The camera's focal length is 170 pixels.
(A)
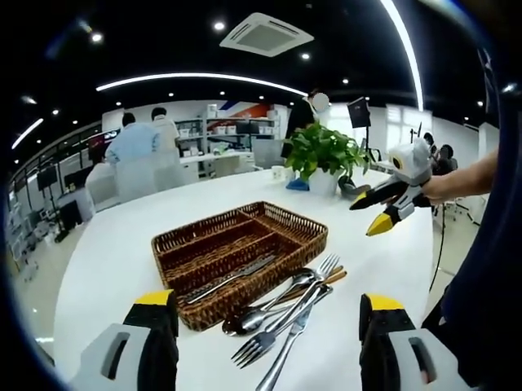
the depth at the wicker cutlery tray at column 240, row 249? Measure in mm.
330mm, roughly.

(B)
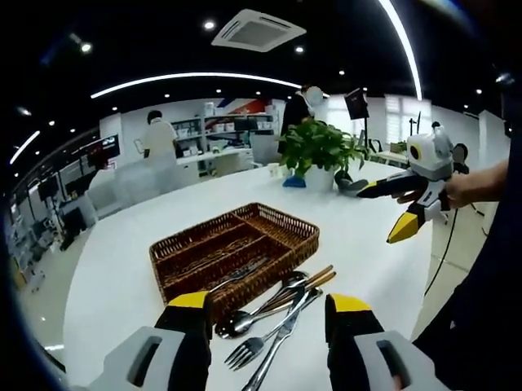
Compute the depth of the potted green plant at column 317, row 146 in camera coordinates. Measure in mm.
It's roughly 632mm from the lens.

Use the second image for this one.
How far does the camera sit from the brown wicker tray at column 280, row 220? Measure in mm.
It's about 487mm away.

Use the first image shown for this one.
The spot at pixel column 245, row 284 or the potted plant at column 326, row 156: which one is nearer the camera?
The spot at pixel column 245, row 284 is closer.

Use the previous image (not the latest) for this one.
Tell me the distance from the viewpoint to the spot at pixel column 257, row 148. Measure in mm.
Depth: 2278mm.

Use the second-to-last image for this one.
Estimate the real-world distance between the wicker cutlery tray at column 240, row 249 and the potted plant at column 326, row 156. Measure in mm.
Looks like 525mm.

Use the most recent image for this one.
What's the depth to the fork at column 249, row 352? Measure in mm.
The depth is 181mm.

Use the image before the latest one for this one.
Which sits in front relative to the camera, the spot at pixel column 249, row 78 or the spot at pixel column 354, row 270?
That would be the spot at pixel column 354, row 270.

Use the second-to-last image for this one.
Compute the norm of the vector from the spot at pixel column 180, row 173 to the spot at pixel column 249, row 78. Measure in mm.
Somewhere around 4049mm.

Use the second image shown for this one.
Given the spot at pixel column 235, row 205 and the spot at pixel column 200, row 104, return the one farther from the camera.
The spot at pixel column 200, row 104 sits farther back.

